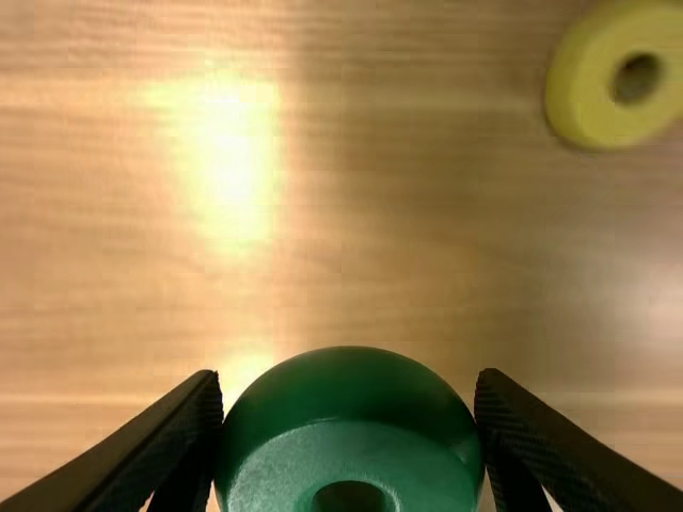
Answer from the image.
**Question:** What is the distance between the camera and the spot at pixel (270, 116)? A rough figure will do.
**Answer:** 16 cm

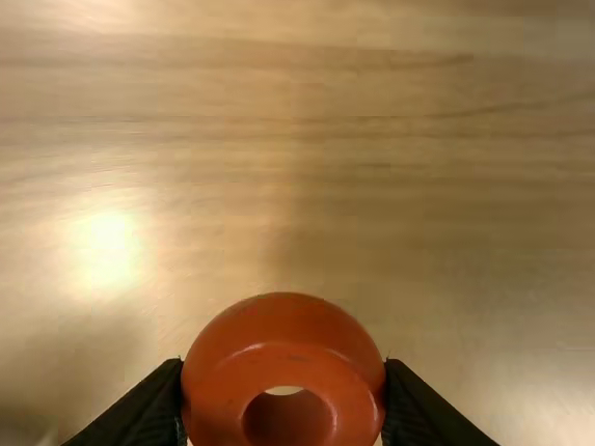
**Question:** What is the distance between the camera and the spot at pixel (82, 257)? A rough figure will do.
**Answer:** 14 cm

